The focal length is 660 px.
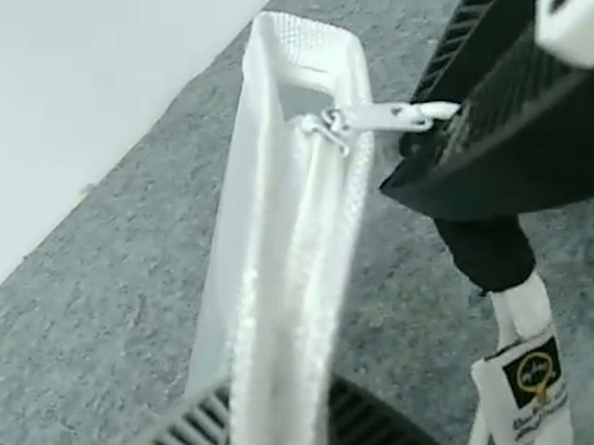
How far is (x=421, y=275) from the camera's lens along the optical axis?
0.28m

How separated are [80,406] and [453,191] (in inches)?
13.25

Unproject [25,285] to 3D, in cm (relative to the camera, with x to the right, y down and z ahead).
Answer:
(-19.4, 4.6, 48.5)

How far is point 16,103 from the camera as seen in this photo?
49.5cm

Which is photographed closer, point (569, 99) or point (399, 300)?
point (569, 99)

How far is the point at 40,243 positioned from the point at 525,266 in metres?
0.44

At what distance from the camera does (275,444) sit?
0.11 m

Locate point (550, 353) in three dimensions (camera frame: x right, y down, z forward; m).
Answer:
(0.062, 0.032, 0.157)

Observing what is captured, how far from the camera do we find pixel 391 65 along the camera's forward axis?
0.43 meters

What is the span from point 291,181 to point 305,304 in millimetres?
25

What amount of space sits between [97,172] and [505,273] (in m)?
0.45

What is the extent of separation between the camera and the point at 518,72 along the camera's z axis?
3.77 inches

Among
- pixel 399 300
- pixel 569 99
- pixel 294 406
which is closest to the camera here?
pixel 569 99

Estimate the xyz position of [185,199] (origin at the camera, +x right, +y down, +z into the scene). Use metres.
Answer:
(-0.075, -0.016, 0.454)

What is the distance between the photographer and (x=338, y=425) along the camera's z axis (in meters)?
0.10

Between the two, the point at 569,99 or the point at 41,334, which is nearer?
the point at 569,99

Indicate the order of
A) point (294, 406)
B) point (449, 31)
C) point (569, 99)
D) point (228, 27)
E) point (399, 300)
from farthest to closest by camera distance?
point (228, 27) → point (399, 300) → point (449, 31) → point (294, 406) → point (569, 99)

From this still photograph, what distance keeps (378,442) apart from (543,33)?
6.2cm

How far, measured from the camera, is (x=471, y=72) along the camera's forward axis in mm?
137

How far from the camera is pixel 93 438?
0.37 m

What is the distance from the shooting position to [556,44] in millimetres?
74

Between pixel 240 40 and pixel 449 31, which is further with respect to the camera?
pixel 240 40

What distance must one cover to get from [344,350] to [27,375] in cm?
24.7
